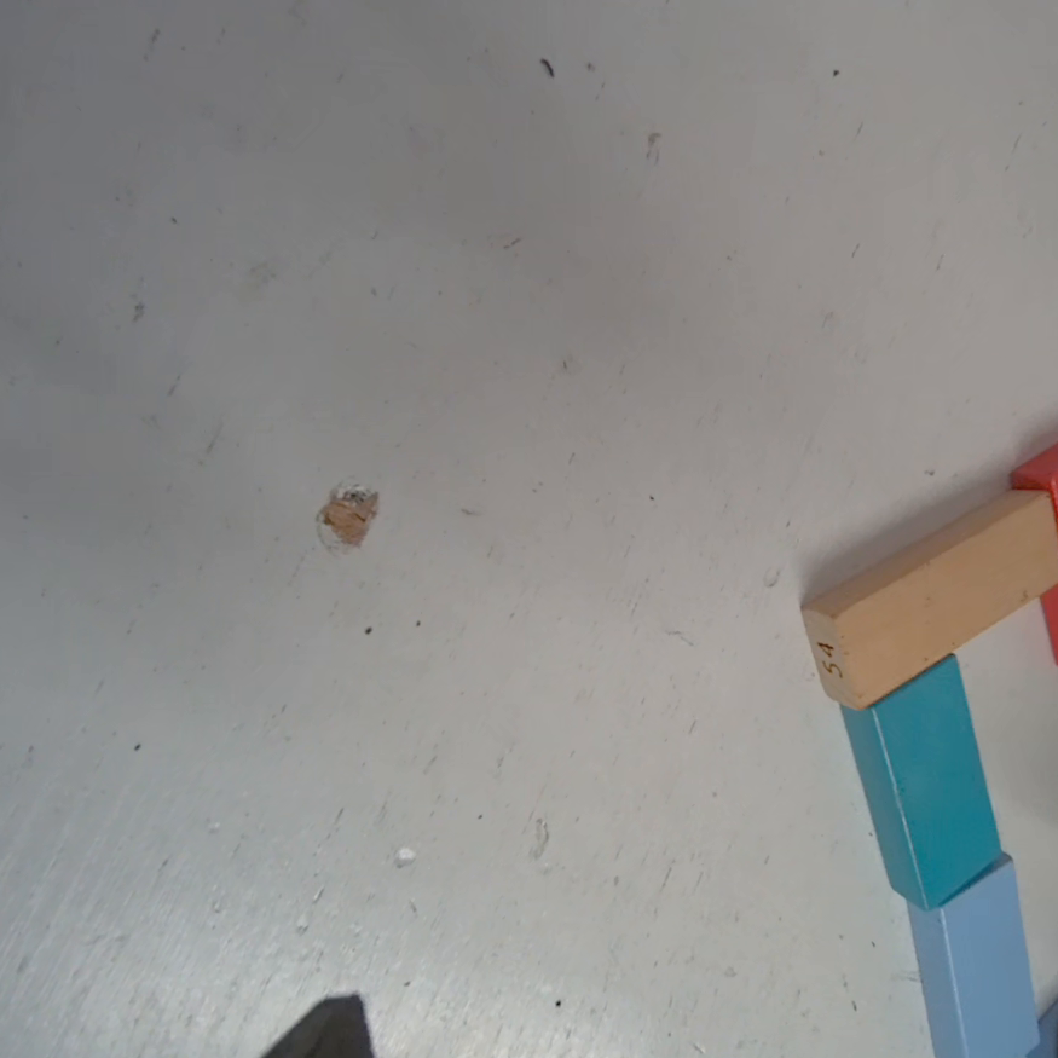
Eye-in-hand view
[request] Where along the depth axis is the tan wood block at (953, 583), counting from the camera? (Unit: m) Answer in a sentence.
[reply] In this image, the depth of the tan wood block at (953, 583) is roughly 0.213 metres.
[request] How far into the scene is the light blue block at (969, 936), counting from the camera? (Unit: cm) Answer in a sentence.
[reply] From the viewpoint of this photo, the light blue block at (969, 936) is 23.1 centimetres away.
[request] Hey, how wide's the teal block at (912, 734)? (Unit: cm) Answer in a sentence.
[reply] To fit around the teal block at (912, 734), the fingers should spread 3.4 centimetres.
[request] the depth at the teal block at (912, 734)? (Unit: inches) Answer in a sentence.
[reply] The camera sees the teal block at (912, 734) at a depth of 8.4 inches.
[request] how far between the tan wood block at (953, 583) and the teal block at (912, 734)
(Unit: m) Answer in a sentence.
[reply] Between the tan wood block at (953, 583) and the teal block at (912, 734), the distance is 0.039 metres.
